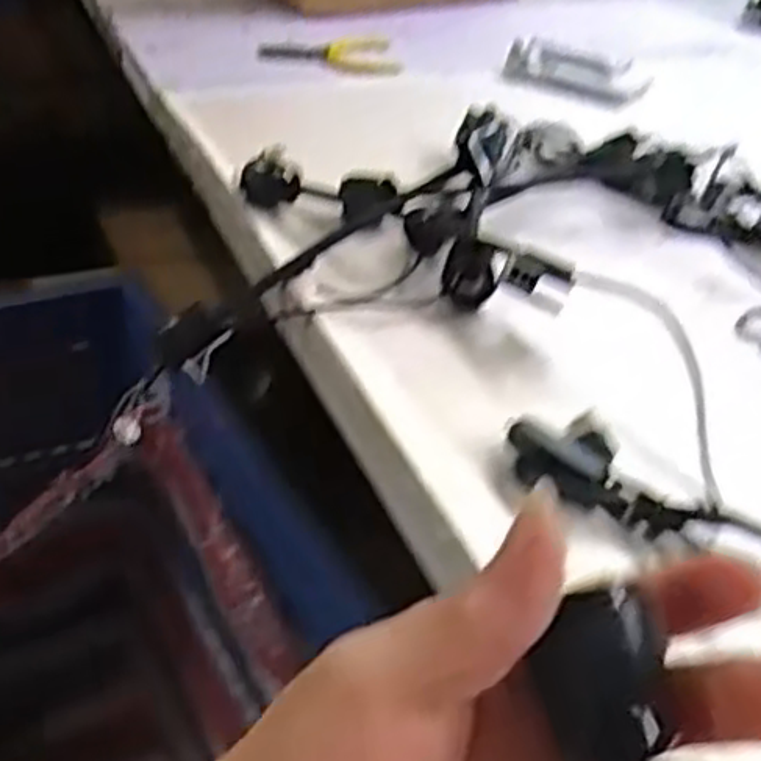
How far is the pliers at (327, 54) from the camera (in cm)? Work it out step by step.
Opposite edges: (259, 57), (390, 57)
Real size parallel to the image plane: about 11.3 cm
Size in pixels = 390 - 259 = 131 px
Focal length: about 1000 px
Distance from the camera = focal length * real size / size in pixels = 1000 * 11.3 / 131 = 86.3 cm
